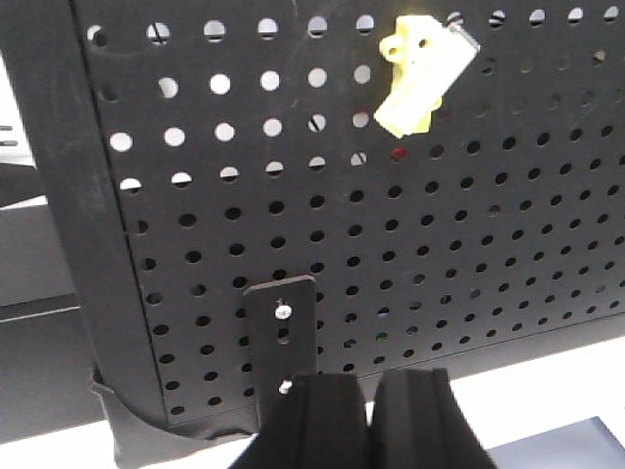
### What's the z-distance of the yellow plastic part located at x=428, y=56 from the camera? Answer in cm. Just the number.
19.3

